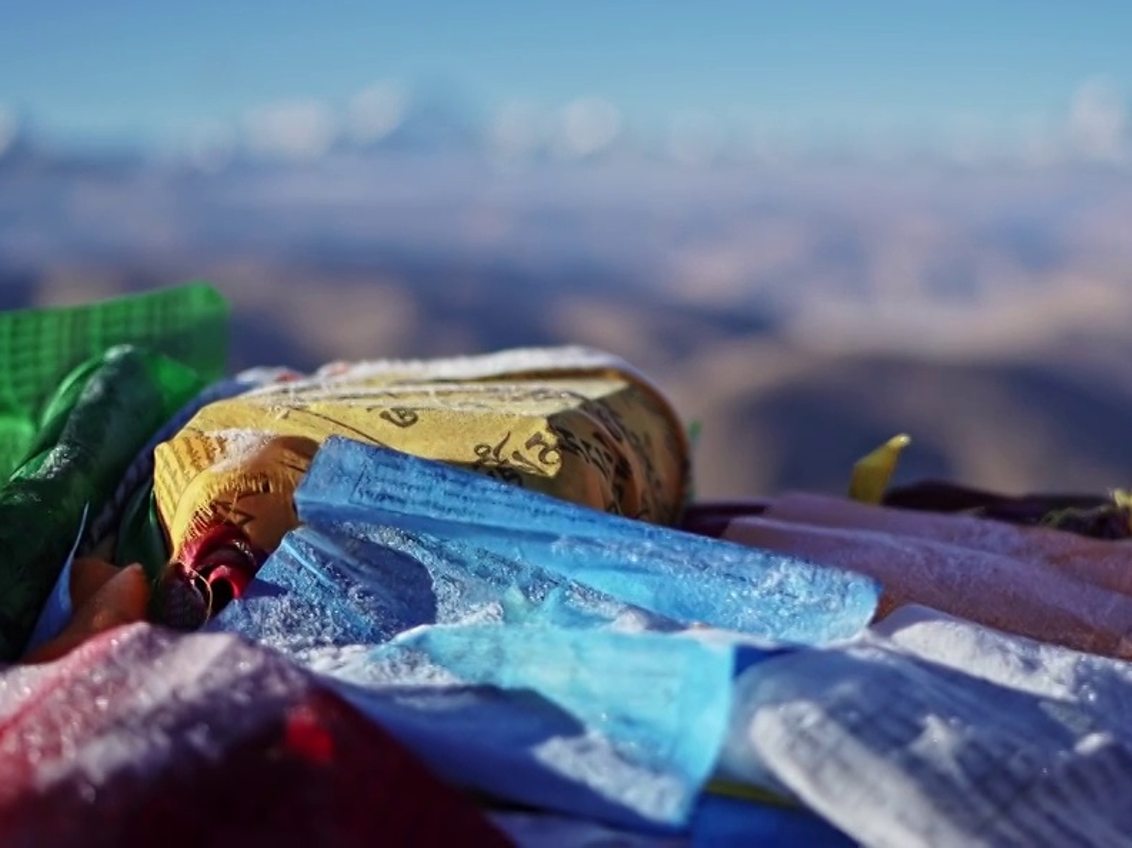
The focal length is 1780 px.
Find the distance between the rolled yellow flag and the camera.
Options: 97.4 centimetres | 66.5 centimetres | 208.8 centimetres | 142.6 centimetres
66.5 centimetres
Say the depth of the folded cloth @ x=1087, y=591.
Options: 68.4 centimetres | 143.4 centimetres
68.4 centimetres
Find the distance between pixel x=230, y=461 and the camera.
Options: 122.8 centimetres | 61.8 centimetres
61.8 centimetres
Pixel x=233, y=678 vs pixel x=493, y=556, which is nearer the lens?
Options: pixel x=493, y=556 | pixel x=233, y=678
pixel x=233, y=678
